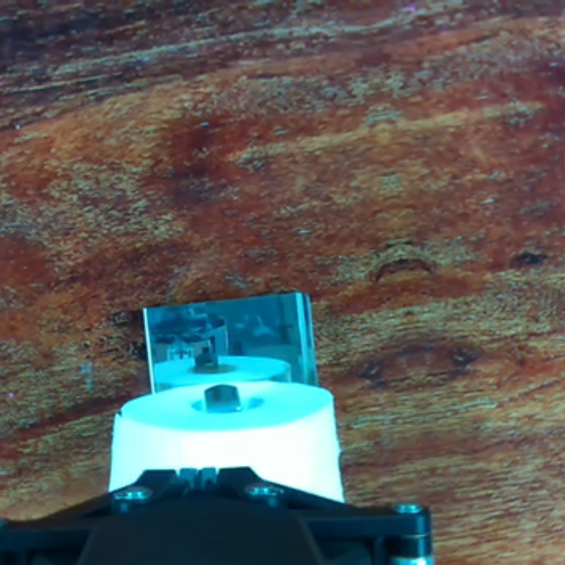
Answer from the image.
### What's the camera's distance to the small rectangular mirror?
about 43.9 cm

